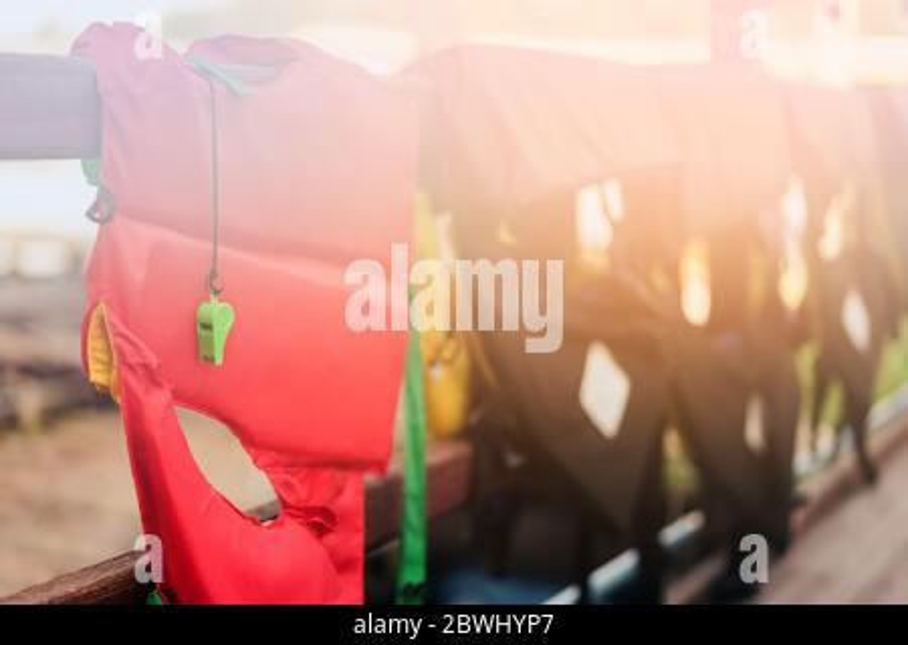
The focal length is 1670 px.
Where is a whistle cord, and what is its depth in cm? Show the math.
Pixel: (214, 196)
Opposite edges: (210, 77), (214, 295)
Size in the image = sqrt((214 - 210)^2 + (295 - 77)^2) = 218 px
Real size: about 17.8 cm
Distance = focal length * real size / size in the image = 1670 * 17.8 / 218 = 136.4 cm
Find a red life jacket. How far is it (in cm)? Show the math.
Pixel: (275, 287)
Opposite edges: (235, 37), (267, 601)
Size in the image = sqrt((267 - 235)^2 + (601 - 37)^2) = 565 px
Real size: about 47.9 cm
Distance = focal length * real size / size in the image = 1670 * 47.9 / 565 = 141.6 cm
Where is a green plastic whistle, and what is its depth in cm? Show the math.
Pixel: (212, 329)
Opposite edges: (210, 361), (216, 297)
Size in the image = sqrt((216 - 210)^2 + (361 - 297)^2) = 64 px
Real size: about 5.2 cm
Distance = focal length * real size / size in the image = 1670 * 5.2 / 64 = 135.7 cm
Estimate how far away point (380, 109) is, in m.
1.509
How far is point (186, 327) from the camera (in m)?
1.353
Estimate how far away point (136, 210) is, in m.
1.319
